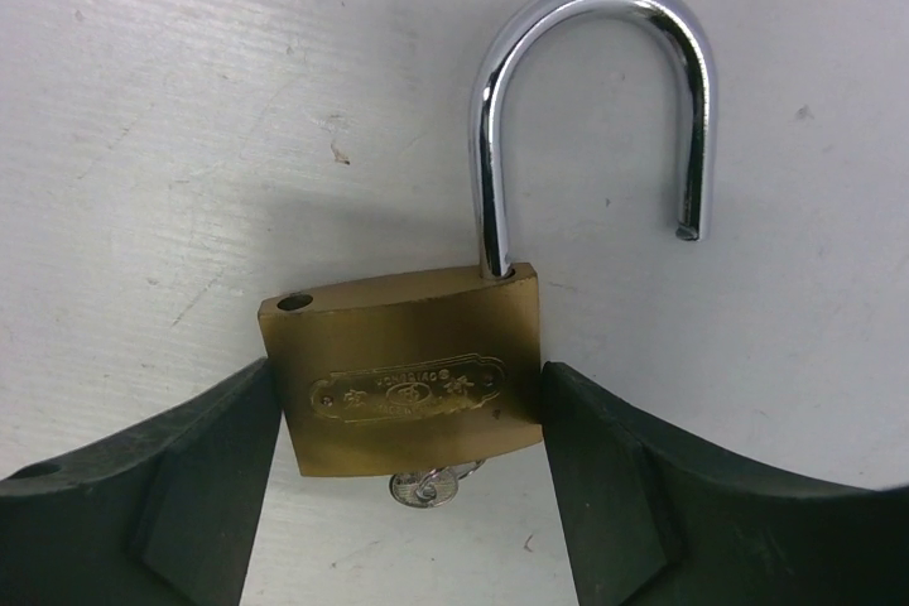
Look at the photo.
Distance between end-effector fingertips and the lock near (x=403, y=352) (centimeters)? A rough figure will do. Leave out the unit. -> 2
